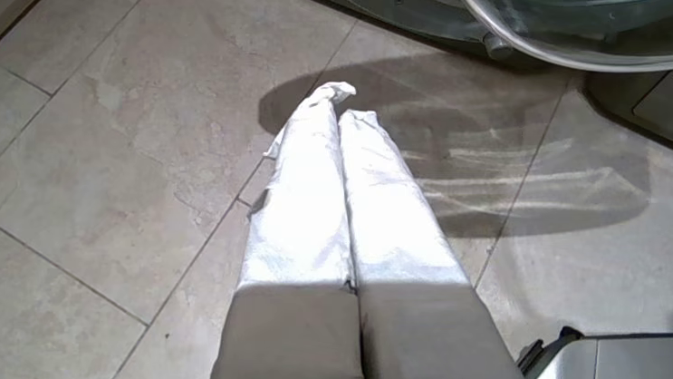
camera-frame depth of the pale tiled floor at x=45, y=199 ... 78.3 cm.
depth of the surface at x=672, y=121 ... 83.1 cm.
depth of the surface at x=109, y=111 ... 84.5 cm.
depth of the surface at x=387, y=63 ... 90.7 cm.
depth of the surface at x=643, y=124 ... 85.9 cm.
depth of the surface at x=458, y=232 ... 81.1 cm.
